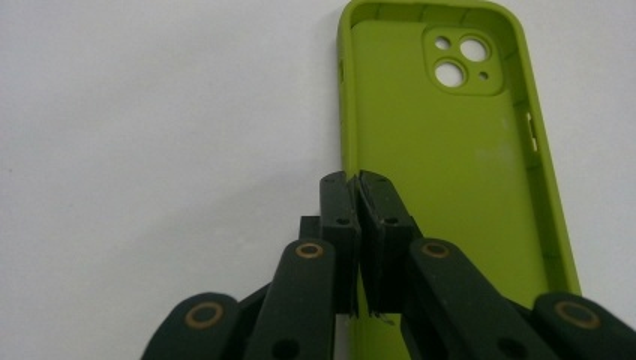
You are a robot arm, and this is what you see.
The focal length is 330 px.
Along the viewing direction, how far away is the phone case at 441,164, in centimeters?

About 11.3 centimeters.

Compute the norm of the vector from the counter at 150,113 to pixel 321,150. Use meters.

About 0.067 meters.

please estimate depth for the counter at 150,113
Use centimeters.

About 12.4 centimeters.

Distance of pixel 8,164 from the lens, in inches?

About 4.6 inches.

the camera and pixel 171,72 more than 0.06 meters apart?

Yes.

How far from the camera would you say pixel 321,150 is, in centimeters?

About 12.5 centimeters.

